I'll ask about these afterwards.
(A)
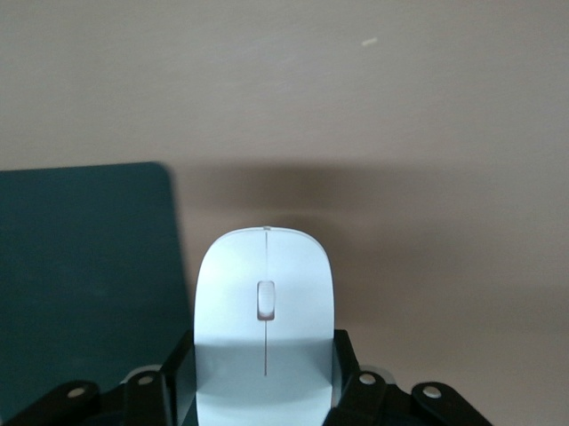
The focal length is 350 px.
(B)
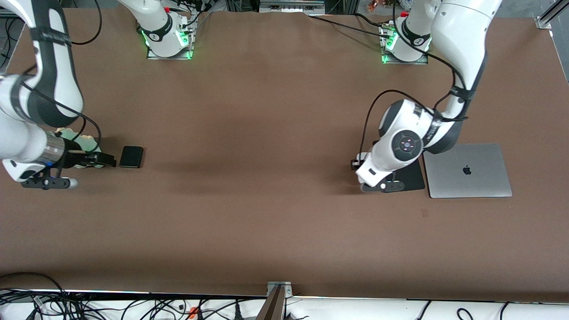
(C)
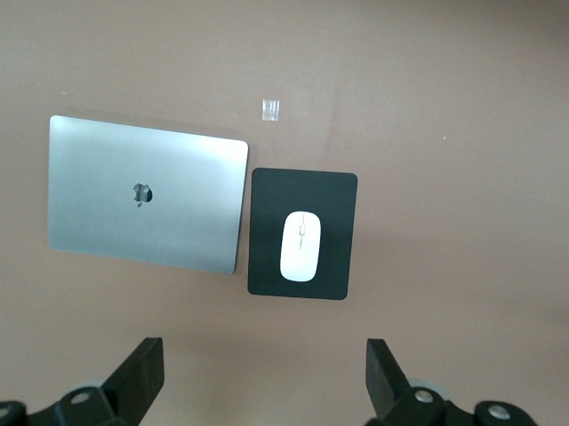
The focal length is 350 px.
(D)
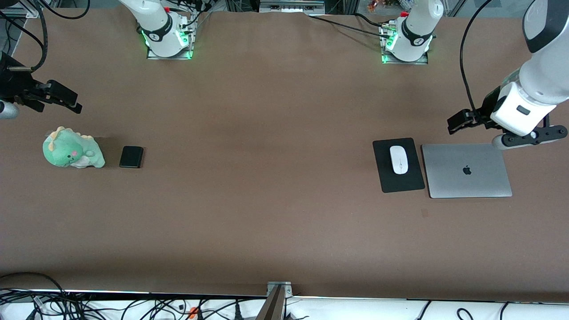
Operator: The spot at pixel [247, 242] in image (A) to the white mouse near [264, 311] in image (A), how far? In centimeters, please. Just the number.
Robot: 2.9
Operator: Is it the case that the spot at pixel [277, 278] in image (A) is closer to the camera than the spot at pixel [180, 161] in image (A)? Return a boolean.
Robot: True
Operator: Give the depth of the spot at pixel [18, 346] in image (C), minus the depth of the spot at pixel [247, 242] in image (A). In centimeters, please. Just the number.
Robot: 45.4
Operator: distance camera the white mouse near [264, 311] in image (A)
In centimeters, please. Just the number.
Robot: 14.0
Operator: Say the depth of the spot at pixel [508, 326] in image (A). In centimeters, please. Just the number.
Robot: 24.7
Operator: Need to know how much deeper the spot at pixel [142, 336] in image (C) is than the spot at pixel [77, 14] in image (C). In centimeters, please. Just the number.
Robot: 8.5
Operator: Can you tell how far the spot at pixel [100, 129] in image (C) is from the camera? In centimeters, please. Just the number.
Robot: 52.4
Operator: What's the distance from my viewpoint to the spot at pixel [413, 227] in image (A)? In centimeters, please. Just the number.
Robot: 22.9
